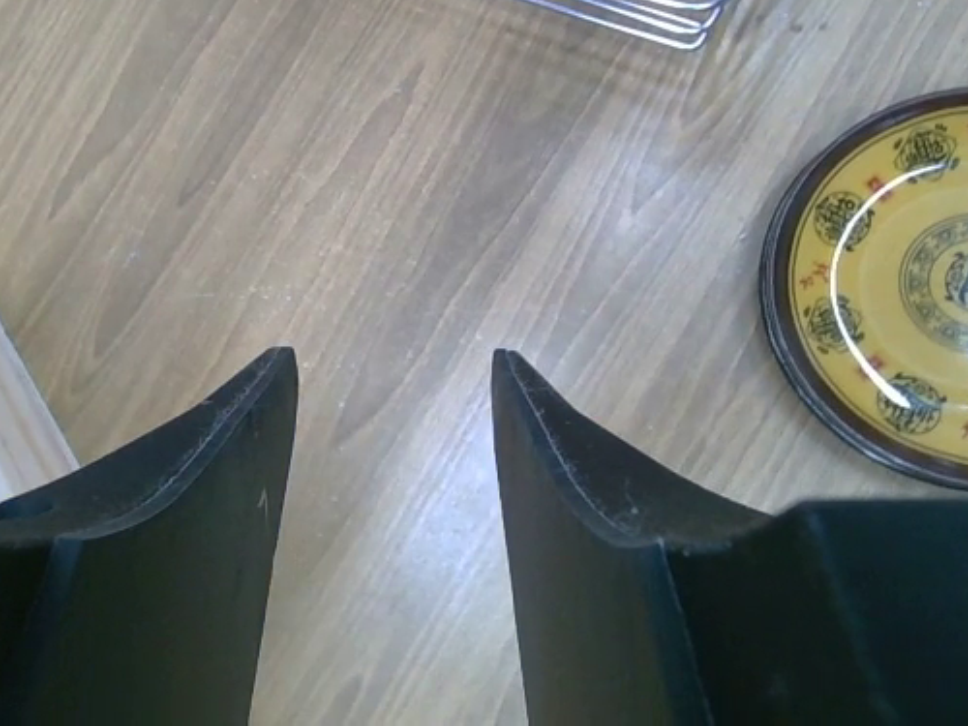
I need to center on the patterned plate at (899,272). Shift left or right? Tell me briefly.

Easy: right.

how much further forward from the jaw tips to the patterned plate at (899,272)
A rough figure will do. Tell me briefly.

About 11 cm along the axis.

